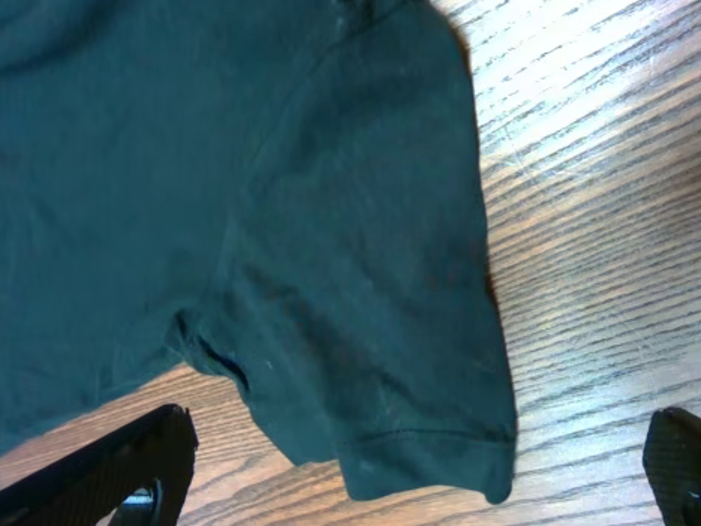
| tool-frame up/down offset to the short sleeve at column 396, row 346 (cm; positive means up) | -4 |
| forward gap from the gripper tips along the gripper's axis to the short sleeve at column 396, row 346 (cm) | 8 |
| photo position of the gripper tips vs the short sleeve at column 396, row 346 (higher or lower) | lower |
